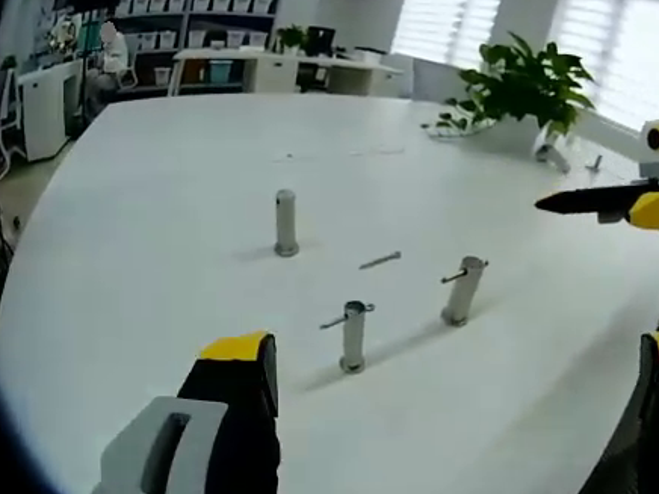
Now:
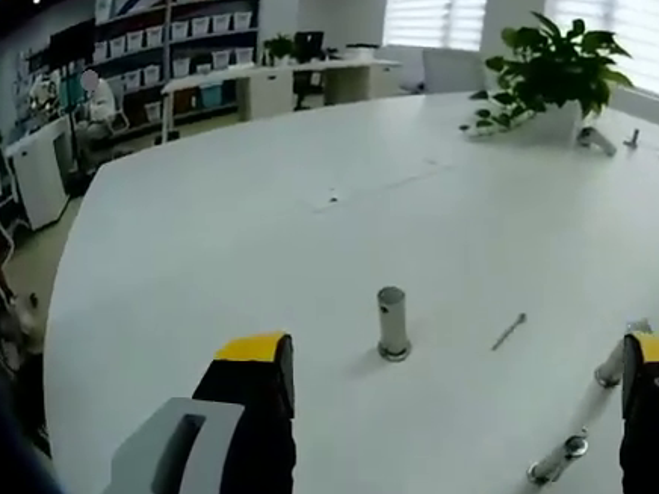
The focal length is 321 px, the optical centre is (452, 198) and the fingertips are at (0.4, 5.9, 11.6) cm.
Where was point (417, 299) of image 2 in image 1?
[323, 231]
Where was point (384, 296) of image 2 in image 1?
[280, 197]
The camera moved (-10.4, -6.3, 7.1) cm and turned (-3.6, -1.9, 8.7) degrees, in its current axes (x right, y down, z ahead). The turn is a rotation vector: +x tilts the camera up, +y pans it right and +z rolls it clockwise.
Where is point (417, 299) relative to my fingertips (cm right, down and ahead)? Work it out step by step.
In image 1: (323, 231)
Lens distortion: too large to triangulate
Depth by eye ≈ 29.0 cm
Right of the camera ≈ -3.3 cm
Down from the camera ≈ 9.5 cm
Offset = (right, down, depth) − fingertips = (-3.3, 9.5, 29.0) − (0.4, 5.9, 11.6) = (-3.7, 3.6, 17.4) cm
Between the fingers? no
